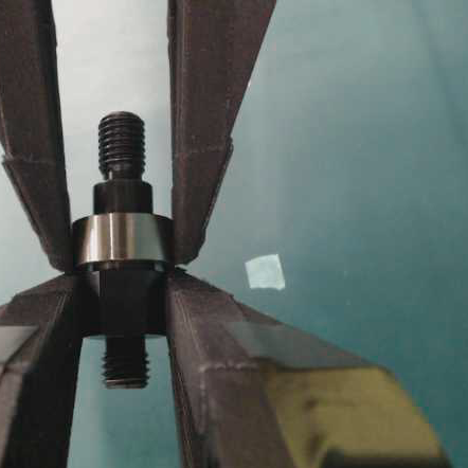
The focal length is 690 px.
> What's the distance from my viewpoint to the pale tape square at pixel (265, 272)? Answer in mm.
roughly 222 millimetres
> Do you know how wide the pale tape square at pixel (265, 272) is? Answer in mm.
roughly 12 millimetres
